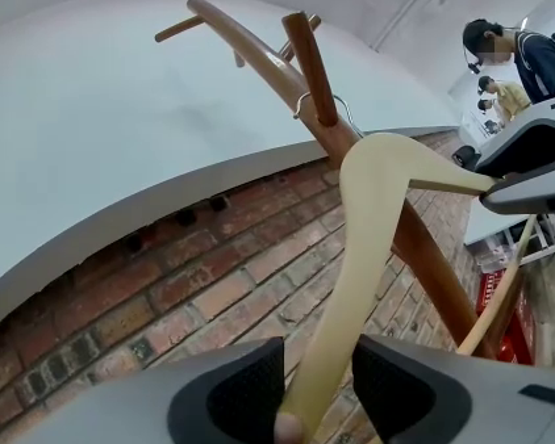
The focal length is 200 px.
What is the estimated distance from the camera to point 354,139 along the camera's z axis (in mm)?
164

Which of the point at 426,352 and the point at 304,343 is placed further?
the point at 304,343

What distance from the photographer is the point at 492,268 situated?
25.05 inches

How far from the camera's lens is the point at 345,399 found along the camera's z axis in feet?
1.013

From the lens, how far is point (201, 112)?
361 mm

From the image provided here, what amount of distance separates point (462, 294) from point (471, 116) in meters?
4.917

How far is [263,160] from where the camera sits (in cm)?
40.3

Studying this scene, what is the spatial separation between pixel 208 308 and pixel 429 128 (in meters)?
1.632

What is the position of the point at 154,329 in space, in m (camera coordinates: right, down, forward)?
(-0.225, 0.181, 0.303)

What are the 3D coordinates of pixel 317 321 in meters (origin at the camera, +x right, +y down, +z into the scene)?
(0.082, 0.215, 0.389)

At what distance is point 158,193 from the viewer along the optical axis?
29.1cm

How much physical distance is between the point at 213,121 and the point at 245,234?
0.237 metres

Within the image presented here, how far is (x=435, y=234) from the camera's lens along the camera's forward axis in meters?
0.709

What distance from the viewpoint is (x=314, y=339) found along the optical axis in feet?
0.295

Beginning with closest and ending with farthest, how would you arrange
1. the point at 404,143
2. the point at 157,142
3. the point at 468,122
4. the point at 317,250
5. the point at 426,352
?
the point at 426,352, the point at 404,143, the point at 157,142, the point at 317,250, the point at 468,122

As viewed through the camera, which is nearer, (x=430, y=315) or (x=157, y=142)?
(x=157, y=142)

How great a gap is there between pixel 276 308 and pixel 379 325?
28.7cm

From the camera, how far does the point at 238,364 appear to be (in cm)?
7.2

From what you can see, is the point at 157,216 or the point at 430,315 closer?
the point at 157,216

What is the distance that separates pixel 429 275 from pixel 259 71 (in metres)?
0.274

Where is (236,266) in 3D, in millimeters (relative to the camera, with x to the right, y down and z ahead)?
(-86, 89, 402)

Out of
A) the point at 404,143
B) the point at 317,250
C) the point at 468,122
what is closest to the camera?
the point at 404,143

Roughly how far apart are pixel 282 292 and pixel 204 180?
26.4cm
